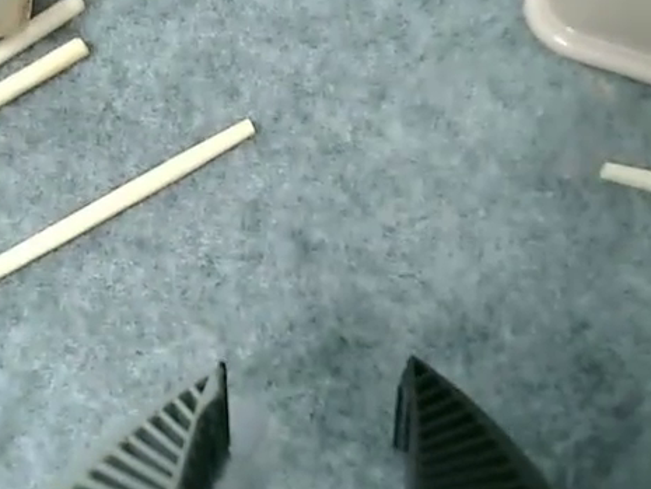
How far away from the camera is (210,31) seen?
0.557ft

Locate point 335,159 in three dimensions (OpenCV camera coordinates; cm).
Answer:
(0.2, -2.2, 16.4)

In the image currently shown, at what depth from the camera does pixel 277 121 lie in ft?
0.542

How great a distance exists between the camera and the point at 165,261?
0.159 m

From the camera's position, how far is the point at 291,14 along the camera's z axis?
0.170m

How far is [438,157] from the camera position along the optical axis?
16.4cm

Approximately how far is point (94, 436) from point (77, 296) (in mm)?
35

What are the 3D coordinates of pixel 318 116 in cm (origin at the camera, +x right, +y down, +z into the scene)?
(-0.2, -3.3, 16.6)

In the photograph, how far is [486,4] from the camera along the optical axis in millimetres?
169

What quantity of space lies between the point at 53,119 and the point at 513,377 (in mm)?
132

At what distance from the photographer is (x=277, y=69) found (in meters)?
0.168

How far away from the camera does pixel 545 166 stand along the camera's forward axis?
0.163 meters

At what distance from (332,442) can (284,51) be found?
0.100 m

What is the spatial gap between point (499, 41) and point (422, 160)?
36 mm

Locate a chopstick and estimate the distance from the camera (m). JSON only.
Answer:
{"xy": [59, 237], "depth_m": 0.158}
